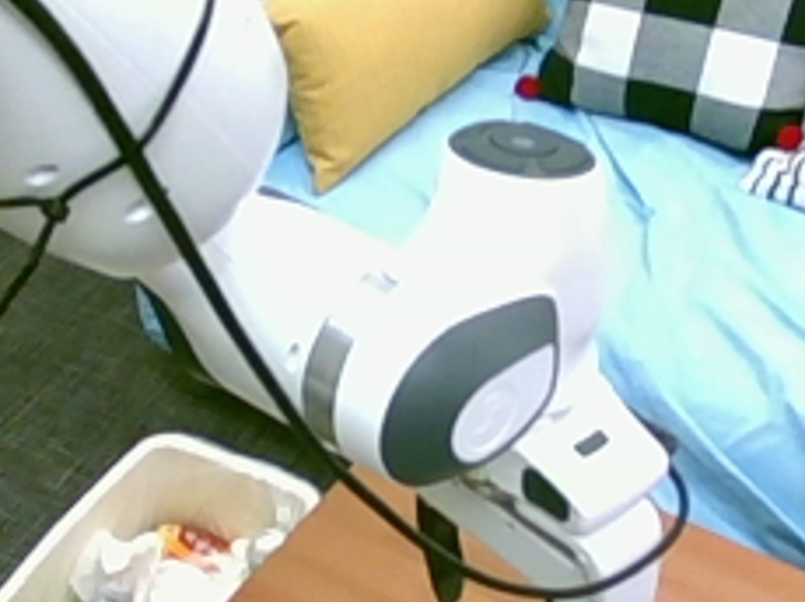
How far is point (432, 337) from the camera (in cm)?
58.3
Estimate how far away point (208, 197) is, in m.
0.41
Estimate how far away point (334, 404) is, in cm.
60.5
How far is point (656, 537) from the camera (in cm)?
71.5
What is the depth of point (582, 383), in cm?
69.2
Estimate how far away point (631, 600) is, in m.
0.72
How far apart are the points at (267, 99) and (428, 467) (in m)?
0.23
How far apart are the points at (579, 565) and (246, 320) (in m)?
0.23
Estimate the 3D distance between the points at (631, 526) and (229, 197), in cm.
35.3
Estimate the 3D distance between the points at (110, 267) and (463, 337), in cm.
19.6
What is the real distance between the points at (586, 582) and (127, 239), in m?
0.39
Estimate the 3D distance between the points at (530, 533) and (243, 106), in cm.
39.4
